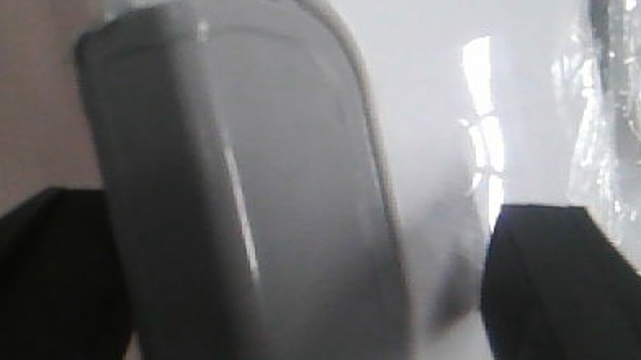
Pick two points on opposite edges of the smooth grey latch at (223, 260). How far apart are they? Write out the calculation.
True size ≈ 3.3 cm
Edges: (126, 283), (394, 220)
Size in the image = sqrt((394 - 126)^2 + (283 - 220)^2) = 275 px
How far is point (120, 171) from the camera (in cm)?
8.9
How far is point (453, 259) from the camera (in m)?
0.114
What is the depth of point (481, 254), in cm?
11.9
